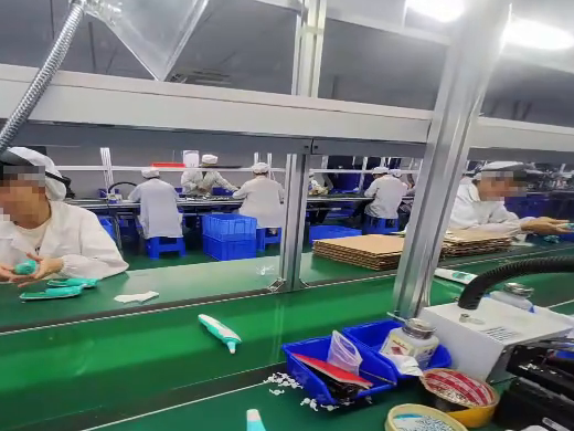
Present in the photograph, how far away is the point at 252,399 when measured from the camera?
1.318 feet

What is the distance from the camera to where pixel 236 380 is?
43.3 cm

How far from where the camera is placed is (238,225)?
134.12 inches

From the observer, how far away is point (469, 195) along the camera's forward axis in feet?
6.344

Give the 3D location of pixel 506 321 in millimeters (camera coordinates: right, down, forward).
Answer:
(328, 218, 557)

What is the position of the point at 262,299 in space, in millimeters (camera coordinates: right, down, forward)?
(-59, 272, 805)

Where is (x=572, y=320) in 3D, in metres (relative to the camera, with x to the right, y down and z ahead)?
(0.511, 0.261, 0.692)

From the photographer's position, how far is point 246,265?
110.8cm

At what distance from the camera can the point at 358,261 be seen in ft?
3.938

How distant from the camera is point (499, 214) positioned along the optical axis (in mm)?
2142

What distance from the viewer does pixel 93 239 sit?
97.2 cm

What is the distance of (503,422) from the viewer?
0.402 metres
